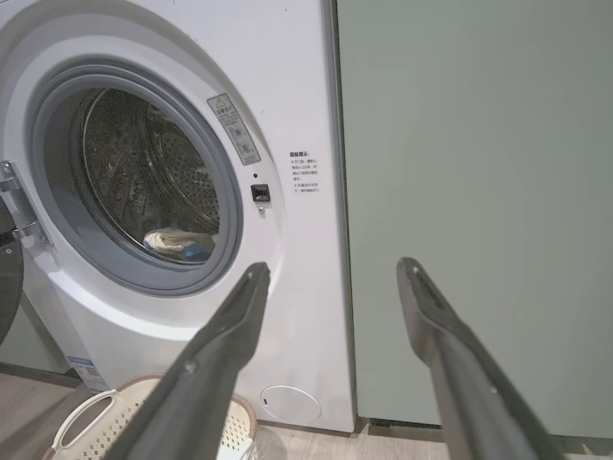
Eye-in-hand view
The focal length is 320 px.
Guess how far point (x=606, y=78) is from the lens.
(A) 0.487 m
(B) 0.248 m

B

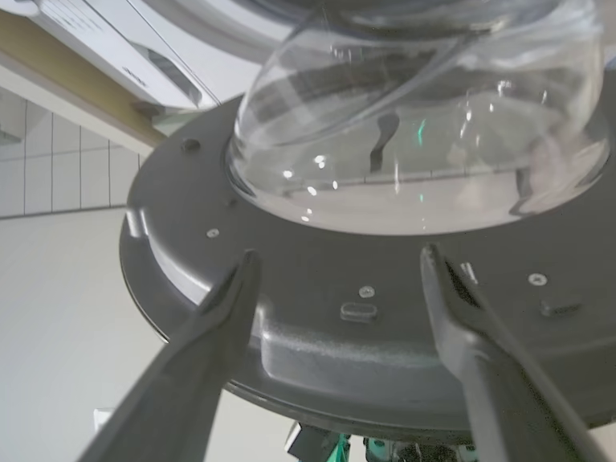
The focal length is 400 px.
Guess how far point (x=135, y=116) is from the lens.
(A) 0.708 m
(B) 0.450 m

B

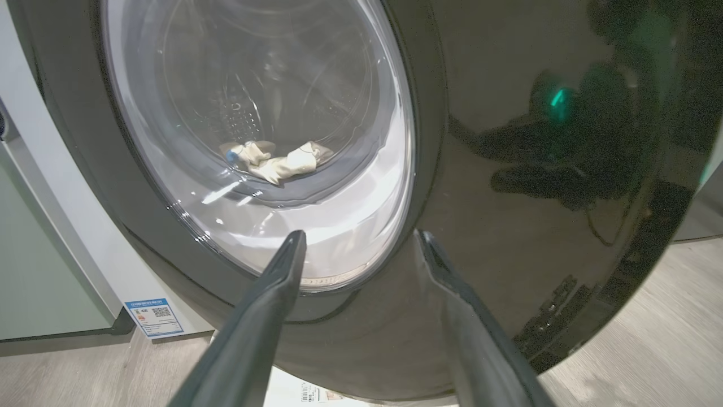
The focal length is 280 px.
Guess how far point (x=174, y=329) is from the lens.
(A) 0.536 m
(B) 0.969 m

A

